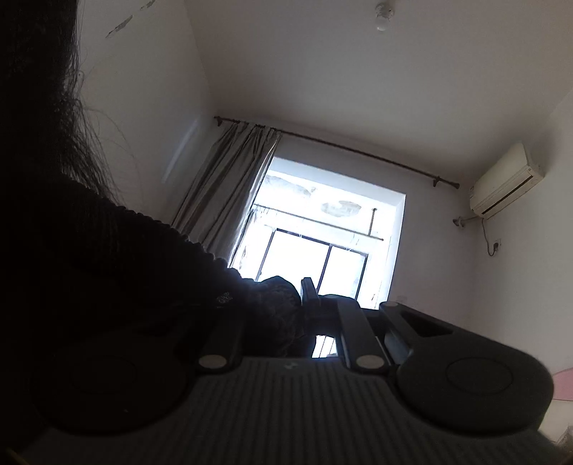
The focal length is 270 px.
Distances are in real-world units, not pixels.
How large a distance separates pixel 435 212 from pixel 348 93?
1.199 m

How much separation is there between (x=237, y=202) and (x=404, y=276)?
1451 mm

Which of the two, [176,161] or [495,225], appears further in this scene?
[176,161]

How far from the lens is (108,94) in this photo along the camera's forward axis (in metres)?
1.322

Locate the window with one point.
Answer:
[322, 236]

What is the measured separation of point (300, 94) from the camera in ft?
6.636

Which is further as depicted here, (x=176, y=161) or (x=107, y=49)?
(x=176, y=161)

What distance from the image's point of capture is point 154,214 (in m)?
2.169

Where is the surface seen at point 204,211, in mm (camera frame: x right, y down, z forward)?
(-726, -115, 2158)

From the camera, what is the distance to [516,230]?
53.34 inches

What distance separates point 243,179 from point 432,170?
1.670 m

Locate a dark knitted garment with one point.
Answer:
(107,258)

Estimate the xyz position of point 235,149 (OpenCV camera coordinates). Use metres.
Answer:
(-0.516, -0.713, 2.393)

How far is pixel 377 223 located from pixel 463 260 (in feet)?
4.533

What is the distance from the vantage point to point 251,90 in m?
2.189

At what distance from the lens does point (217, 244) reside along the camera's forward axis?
2063 mm

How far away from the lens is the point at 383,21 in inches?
44.37

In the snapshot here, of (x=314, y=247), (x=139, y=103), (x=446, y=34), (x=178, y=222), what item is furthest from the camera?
(x=314, y=247)

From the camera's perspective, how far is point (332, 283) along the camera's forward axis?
11.863 ft
